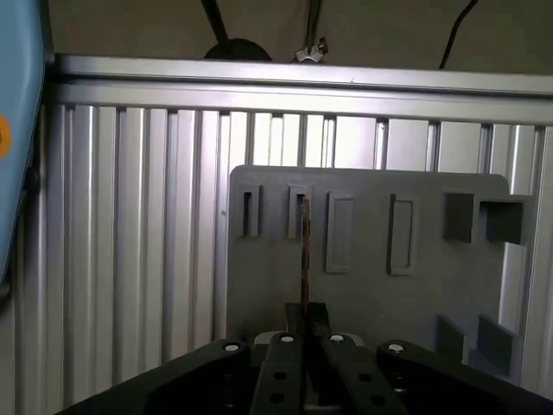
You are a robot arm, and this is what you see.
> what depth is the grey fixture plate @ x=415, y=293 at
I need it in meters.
0.257 m
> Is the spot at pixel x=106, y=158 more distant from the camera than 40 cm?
no
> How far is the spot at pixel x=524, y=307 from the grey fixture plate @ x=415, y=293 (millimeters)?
89 mm
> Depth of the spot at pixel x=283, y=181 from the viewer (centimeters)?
25.1 cm
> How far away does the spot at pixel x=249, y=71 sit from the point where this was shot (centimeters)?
25.5 cm
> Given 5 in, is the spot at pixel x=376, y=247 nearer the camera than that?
no
